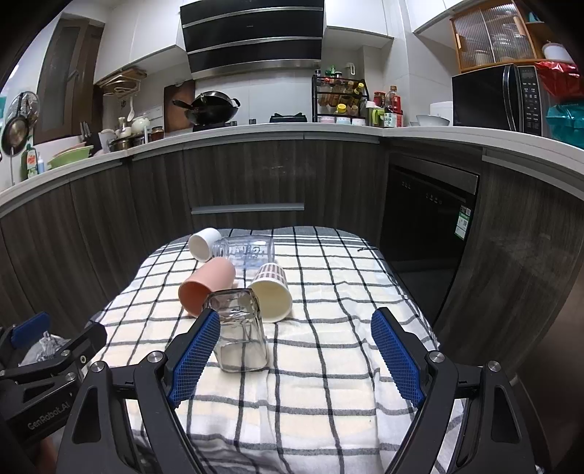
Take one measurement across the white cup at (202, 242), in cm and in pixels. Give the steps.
Physical size ~ 8.3 cm
Opposite edges: (194, 258), (211, 227)
Apparent size = sqrt((211 - 194)**2 + (258 - 227)**2) = 35 px
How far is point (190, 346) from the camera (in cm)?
7.9
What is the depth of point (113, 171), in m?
0.832
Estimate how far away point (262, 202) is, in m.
1.084
